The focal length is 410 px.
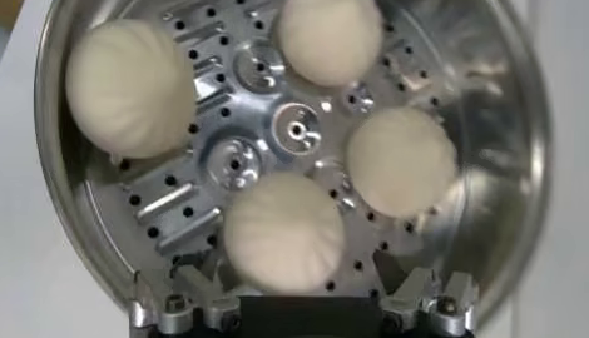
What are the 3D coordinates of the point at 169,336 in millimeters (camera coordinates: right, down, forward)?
(-43, 57, 140)

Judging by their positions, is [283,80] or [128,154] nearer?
[128,154]

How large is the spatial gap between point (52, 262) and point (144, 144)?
0.210 m

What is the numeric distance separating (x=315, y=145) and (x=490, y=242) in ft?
0.434

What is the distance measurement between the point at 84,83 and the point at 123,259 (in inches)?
4.06

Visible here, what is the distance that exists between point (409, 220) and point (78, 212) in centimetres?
22.1

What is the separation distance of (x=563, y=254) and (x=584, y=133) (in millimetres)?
170

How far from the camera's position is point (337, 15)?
270 mm

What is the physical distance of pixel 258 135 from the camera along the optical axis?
283 millimetres

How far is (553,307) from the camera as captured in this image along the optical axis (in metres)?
0.507

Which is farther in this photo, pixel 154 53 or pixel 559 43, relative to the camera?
pixel 559 43

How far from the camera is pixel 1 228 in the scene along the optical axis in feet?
1.154

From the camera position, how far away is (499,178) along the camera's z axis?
0.283m

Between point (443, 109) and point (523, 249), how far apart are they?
0.394ft

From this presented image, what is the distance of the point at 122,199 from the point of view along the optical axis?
0.248 metres

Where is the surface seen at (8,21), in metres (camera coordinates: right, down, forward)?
(-0.777, -0.399, 1.064)

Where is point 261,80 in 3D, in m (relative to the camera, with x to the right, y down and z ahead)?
(-0.024, -0.063, 0.289)

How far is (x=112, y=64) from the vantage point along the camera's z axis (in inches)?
8.13

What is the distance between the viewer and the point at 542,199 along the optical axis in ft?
0.853

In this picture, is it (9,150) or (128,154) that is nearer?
(128,154)

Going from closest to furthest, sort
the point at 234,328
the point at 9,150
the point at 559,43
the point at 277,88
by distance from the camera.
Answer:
the point at 234,328 → the point at 277,88 → the point at 9,150 → the point at 559,43

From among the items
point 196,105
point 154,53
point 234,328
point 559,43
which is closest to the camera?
point 234,328

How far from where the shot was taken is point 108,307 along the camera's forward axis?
0.367m
